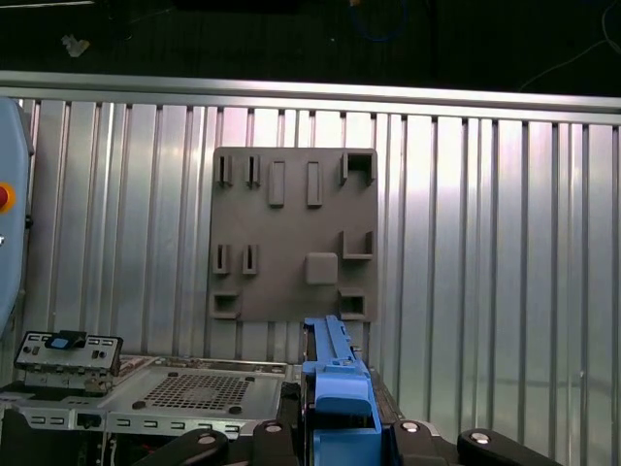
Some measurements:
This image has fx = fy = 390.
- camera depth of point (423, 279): 48.7 centimeters
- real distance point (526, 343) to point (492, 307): 6.3 centimeters
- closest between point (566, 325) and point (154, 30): Point (566, 325)
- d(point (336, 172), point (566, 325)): 35.4 centimeters
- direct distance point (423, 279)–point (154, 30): 133.2 centimeters
